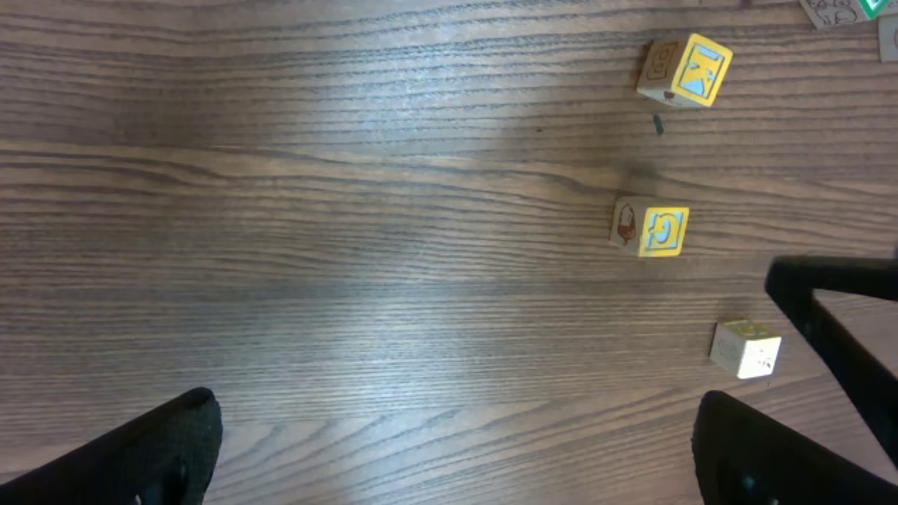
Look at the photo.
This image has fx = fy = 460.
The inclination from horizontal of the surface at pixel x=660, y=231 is 6°.
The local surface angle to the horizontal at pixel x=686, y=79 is 1°.
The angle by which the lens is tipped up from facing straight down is 23°.
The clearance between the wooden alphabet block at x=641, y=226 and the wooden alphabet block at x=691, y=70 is 5.3 cm.
